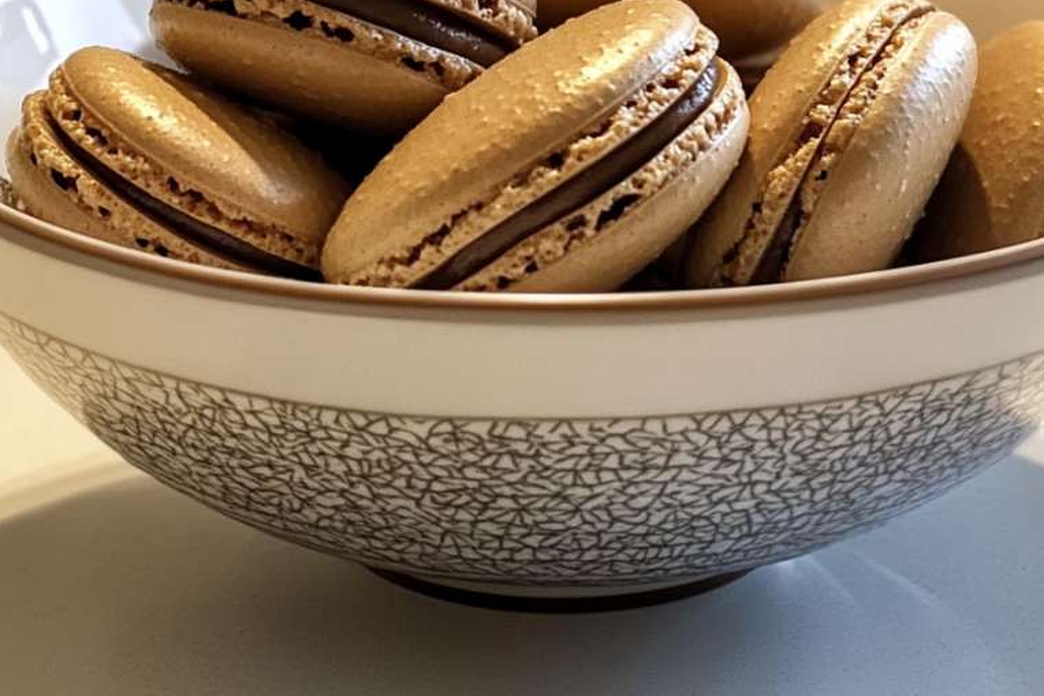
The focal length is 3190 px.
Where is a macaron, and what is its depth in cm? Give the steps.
Pixel: (554, 162)
Edges: (324, 276), (734, 73)
Apparent size = √((734 − 324)² + (276 − 73)²) = 458 px
True size ≈ 5.3 cm
Distance = focal length × true size / apparent size = 3190 × 5.3 / 458 = 36.9 cm
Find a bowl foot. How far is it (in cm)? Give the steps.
Pixel: (555, 594)
Edges: (372, 570), (742, 577)
Apparent size = √((742 − 372)² + (577 − 570)²) = 370 px
True size ≈ 4.5 cm
Distance = focal length × true size / apparent size = 3190 × 4.5 / 370 = 38.8 cm
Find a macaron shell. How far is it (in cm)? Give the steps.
Pixel: (506, 136)
Edges: (325, 270), (683, 4)
Apparent size = √((683 − 325)² + (270 − 4)²) = 446 px
True size ≈ 5.1 cm
Distance = focal length × true size / apparent size = 3190 × 5.1 / 446 = 36.5 cm
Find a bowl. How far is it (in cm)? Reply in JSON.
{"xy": [571, 372], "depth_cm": 34.2}
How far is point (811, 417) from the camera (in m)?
0.350
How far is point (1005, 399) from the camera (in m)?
0.364
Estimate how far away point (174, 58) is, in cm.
41.4
